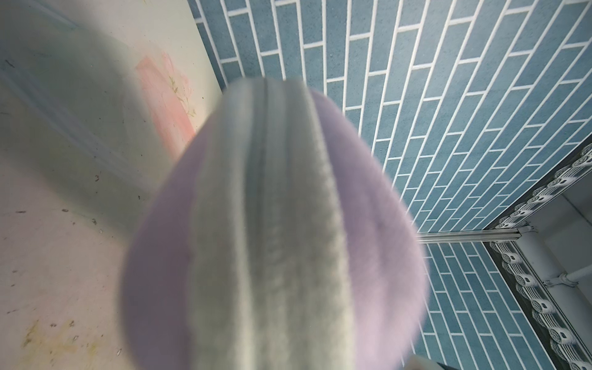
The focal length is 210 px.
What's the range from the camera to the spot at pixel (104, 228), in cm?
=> I'd estimate 17.5 centimetres.
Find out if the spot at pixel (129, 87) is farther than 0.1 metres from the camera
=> yes
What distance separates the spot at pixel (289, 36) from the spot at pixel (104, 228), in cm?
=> 38.6 centimetres or so.
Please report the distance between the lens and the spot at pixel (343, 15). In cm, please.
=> Roughly 34.5 centimetres.
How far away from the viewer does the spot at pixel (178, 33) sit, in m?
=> About 0.291 metres from the camera.
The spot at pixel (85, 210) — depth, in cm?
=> Maybe 16.1 centimetres.
